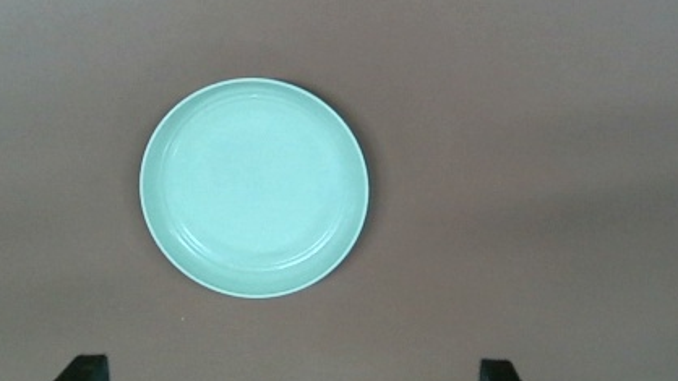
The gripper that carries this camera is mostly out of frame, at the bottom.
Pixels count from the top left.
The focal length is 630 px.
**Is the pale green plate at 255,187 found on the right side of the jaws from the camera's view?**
no

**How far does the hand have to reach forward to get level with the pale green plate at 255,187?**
roughly 15.9 inches

